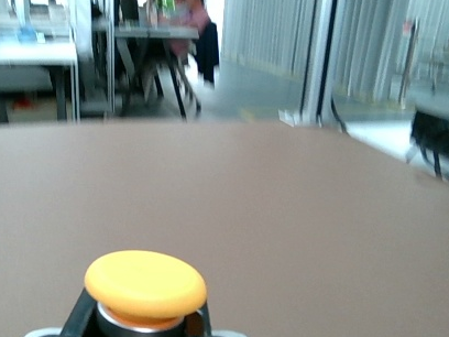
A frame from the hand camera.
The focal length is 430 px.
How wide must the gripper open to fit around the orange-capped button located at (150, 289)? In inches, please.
Looks like 1.5 in.
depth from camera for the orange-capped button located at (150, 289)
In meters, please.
It's about 0.126 m away.
